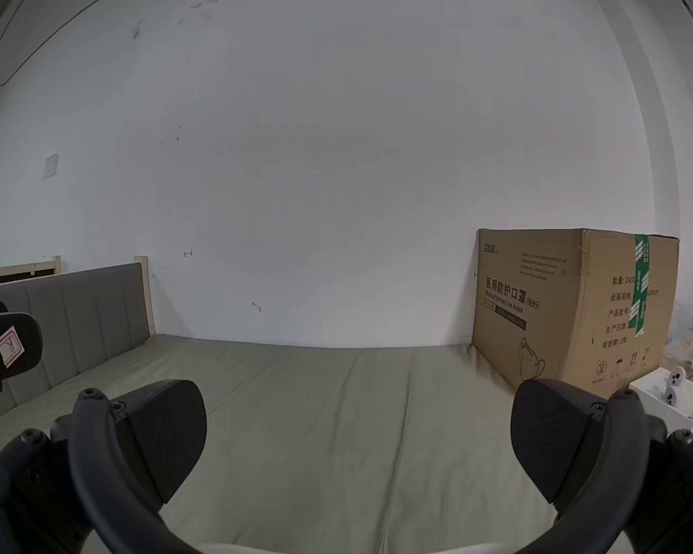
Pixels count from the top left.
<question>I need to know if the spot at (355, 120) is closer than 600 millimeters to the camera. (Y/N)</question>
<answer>N</answer>
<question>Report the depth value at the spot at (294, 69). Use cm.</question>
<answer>Approximately 96.4 centimeters</answer>
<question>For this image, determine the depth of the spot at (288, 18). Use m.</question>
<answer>Approximately 0.913 meters</answer>
